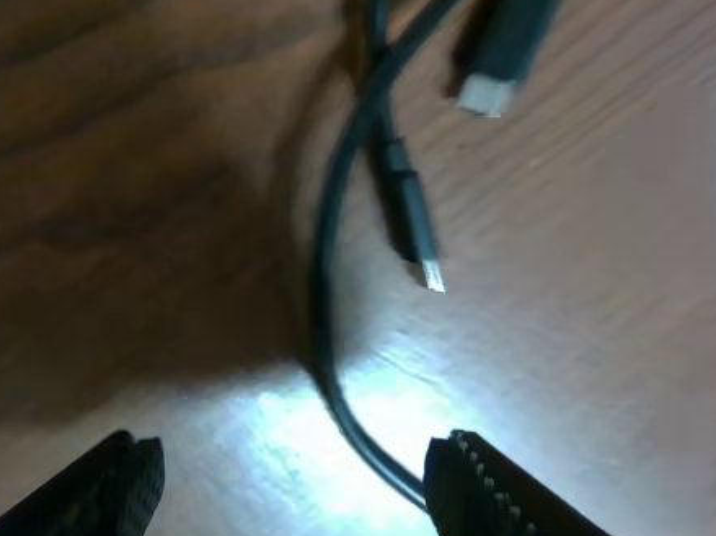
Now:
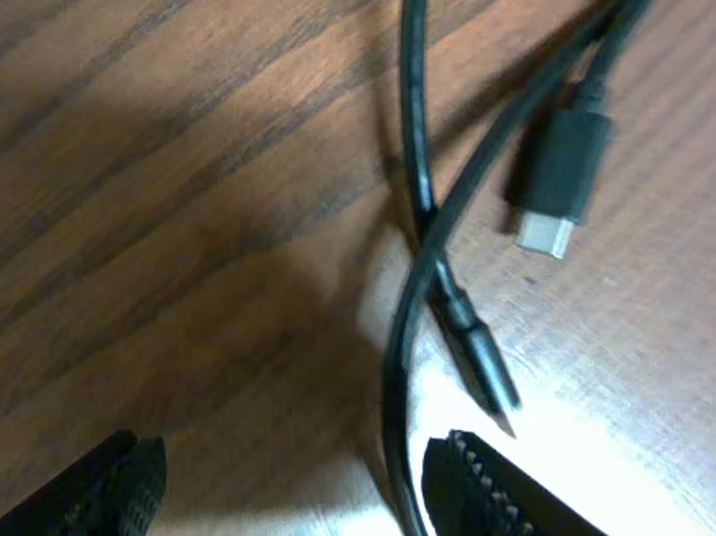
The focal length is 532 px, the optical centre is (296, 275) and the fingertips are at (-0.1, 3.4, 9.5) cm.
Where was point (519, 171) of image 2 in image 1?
[469, 38]
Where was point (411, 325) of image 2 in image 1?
[346, 170]
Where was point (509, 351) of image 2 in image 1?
[434, 209]
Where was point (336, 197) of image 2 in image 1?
[292, 28]
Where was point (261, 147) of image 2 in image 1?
out of view
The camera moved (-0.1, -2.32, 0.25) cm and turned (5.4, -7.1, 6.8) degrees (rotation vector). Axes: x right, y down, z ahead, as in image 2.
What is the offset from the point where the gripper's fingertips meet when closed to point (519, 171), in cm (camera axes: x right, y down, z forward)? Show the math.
Match in image 1: (469, 38)
Lens distortion: small
Without the rotation = (469, 38) rotated by (-5.4, 7.1, -6.8) degrees = (509, 64)
Shift in y = 64 - 171 = -107 px
Pixels from centre = 64 - 275 = -211 px
Depth = (focal length * move down - pixels from centre * move ahead) / shift = (532 * (-2.32) - (-211) * 0.25) / (-107) = (-1234.24 - (-52.75)) / (-107) = -1181.49 / (-107) = 11.0 cm
Right of the camera = (x - centre x) * depth / focal length = (519 - 296) * 11.0 / 532 = 4.6 cm
Down from the camera = (y - centre y) * depth / focal length = (171 - 275) * 11.0 / 532 = -2.2 cm
Offset = (right, down, depth) - fingertips = (4.6, -2.2, 11.0) - (-0.1, 3.4, 9.5) = (4.7, -5.6, 1.5) cm
If I closed now, would that point be between the fingertips? no
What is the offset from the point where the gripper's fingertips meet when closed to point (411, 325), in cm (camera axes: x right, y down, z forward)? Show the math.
Match in image 1: (346, 170)
Lens distortion: small
Without the rotation = (346, 170) rotated by (-5.4, 7.1, -6.8) degrees = (402, 211)
Shift in y = 211 - 325 = -114 px
Pixels from centre = 211 - 275 = -64 px
Depth = (focal length * move down - pixels from centre * move ahead) / shift = (532 * (-2.32) - (-64) * 0.25) / (-114) = (-1234.24 - (-16)) / (-114) = -1218.24 / (-114) = 10.7 cm
Right of the camera = (x - centre x) * depth / focal length = (411 - 296) * 10.7 / 532 = 2.3 cm
Down from the camera = (y - centre y) * depth / focal length = (325 - 275) * 10.7 / 532 = 1.0 cm
Offset = (right, down, depth) - fingertips = (2.3, 1.0, 10.7) - (-0.1, 3.4, 9.5) = (2.4, -2.4, 1.2) cm
If I closed now, would that point be between the fingertips? no
